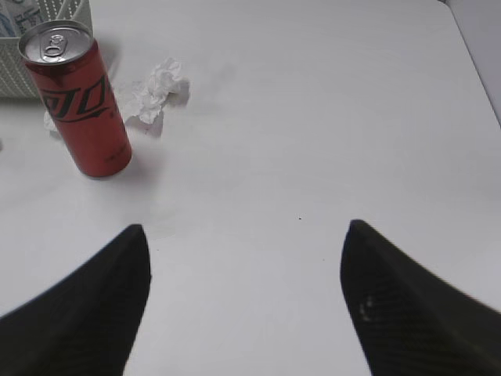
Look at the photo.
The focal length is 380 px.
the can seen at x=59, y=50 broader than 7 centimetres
no

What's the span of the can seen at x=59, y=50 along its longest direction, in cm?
around 14.4 centimetres

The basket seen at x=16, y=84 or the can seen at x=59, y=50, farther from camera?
the basket

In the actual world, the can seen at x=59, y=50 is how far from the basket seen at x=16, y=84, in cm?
around 17.4 centimetres

